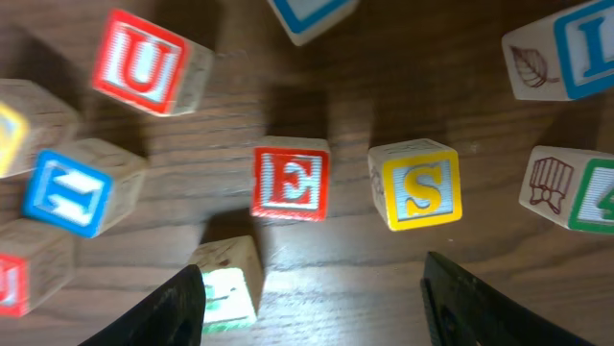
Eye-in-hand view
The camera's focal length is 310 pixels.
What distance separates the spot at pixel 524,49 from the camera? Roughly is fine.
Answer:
Looks like 12 cm.
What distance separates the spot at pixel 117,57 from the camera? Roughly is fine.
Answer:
Looks like 11 cm.
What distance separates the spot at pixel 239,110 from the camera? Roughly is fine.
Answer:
Looks like 15 cm.
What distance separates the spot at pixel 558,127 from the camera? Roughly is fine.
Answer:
Looks like 15 cm.
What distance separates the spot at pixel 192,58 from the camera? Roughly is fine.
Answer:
Looks like 12 cm.
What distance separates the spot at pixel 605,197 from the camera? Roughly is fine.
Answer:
Looks like 12 cm.
